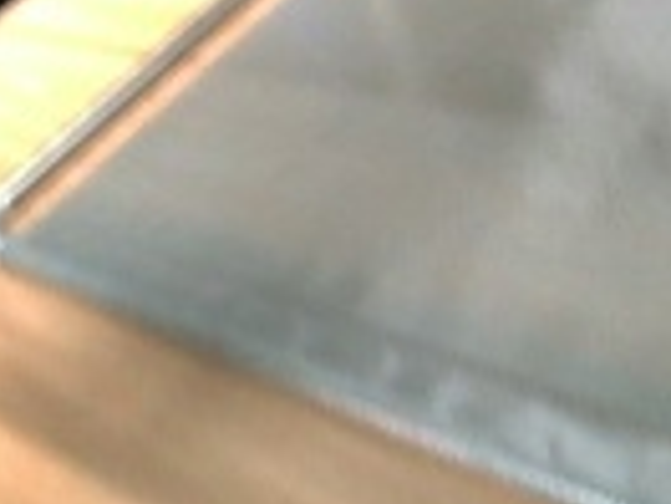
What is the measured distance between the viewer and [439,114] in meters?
0.407

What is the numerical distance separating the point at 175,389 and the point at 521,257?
11.4 cm

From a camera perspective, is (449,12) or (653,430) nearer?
(653,430)

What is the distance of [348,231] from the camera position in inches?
14.81

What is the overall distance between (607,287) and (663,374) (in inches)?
1.37

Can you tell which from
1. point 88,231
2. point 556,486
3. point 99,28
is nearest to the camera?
point 556,486

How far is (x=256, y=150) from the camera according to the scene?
429mm

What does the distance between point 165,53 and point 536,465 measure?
0.282 m

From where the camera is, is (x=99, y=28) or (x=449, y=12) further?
(x=99, y=28)

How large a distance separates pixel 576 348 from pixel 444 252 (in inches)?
2.33

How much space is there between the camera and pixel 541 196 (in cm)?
35.9

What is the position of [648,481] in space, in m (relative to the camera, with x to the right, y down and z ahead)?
(0.073, 0.053, 0.275)

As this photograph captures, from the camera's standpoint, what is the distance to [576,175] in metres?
0.360

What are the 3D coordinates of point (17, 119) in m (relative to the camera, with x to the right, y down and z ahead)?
(-0.149, -0.062, 0.506)

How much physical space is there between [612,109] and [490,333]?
10.2 centimetres

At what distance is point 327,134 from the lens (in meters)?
0.419

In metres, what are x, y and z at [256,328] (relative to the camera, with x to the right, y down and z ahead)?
(-0.026, 0.024, 0.356)

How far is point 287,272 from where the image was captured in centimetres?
37.0

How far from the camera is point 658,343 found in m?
0.303

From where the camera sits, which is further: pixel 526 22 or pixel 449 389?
pixel 526 22

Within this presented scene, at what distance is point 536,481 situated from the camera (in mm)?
284

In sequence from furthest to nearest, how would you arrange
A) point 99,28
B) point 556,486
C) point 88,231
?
point 99,28
point 88,231
point 556,486

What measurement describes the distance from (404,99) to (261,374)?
13.4 centimetres
